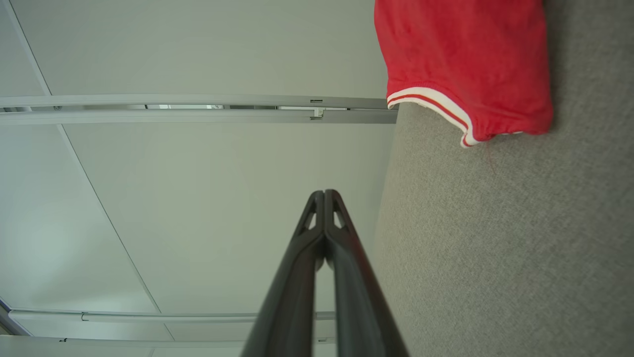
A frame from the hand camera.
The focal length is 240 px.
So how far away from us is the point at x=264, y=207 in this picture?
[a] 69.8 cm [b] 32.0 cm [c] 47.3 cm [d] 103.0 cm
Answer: a
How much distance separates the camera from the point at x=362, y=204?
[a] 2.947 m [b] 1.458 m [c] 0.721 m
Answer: c
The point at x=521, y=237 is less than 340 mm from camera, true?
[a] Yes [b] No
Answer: a
